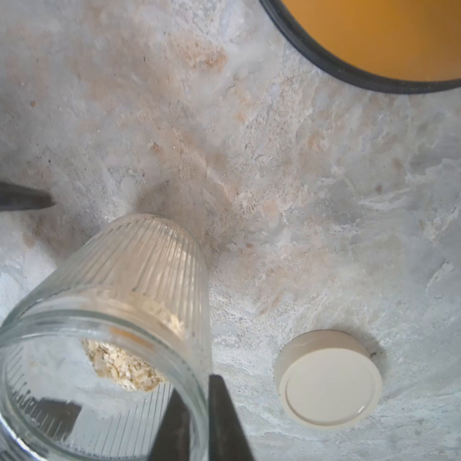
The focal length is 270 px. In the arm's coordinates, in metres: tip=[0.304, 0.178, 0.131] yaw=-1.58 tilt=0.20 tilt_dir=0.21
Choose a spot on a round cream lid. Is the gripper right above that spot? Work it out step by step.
Round cream lid: at (327, 374)
Where the gripper would land: (203, 361)
Error right in the picture ≈ 0.098 m
Error up in the picture ≈ -0.086 m
Picture right, in the arm's axes = (cos(yaw), sin(yaw)) = (cos(-1.58), sin(-1.58)) = (-0.009, -1.000)
Picture up, in the arm's axes = (-sin(yaw), cos(yaw)) = (1.000, -0.009)
Move = error right × picture right + error up × picture up = 0.098 × (-0.009, -1.000) + (-0.086) × (1.000, -0.009) = (-0.087, -0.097) m
Target = tip + move = (0.304, 0.178) + (-0.087, -0.097) = (0.217, 0.081) m
Length of the move = √((-0.087)² + (-0.097)²) = 0.130 m
Lined up (within 0.02 m)? 0.130 ≥ 0.02, so no
